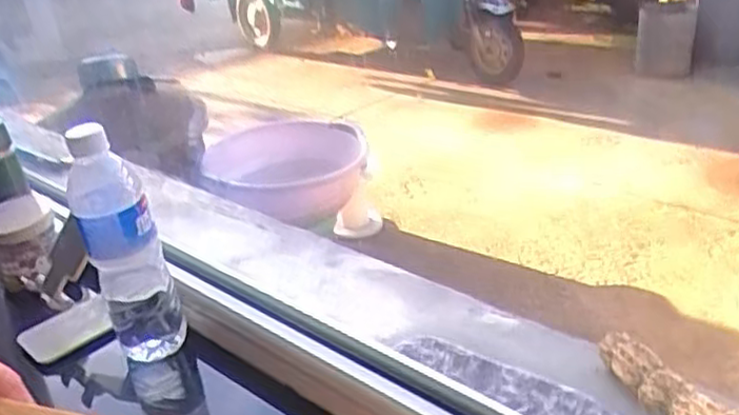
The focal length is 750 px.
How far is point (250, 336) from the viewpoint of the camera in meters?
0.662

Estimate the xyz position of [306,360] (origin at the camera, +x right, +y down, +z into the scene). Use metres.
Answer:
(-0.051, 0.125, 0.615)

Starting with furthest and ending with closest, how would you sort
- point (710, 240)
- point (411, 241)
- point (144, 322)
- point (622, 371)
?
point (411, 241) → point (710, 240) → point (144, 322) → point (622, 371)

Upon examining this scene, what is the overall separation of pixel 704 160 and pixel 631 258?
0.781 metres

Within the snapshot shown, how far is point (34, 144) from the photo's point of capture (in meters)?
1.215

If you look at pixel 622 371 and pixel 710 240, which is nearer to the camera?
pixel 622 371

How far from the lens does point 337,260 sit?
0.822 metres

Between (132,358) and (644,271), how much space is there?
1.785 meters

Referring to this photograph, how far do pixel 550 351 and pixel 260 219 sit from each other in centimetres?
41.0

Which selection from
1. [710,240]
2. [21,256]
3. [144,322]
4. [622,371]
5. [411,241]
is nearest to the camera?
[622,371]

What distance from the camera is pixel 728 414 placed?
19.92 inches

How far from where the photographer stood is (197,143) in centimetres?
231.4

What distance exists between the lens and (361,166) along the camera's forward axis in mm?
2219

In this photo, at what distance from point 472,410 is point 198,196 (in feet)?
1.959

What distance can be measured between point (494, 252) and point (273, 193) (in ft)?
2.341

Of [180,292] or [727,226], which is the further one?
[727,226]

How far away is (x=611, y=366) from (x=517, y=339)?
91mm

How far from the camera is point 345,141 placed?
2.178 metres

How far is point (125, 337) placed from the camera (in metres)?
0.708

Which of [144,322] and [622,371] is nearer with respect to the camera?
[622,371]

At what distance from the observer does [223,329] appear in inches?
27.07

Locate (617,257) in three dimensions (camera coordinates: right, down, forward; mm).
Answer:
(714, 144, 2166)

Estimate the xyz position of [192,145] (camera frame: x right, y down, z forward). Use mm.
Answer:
(-527, -183, 2234)
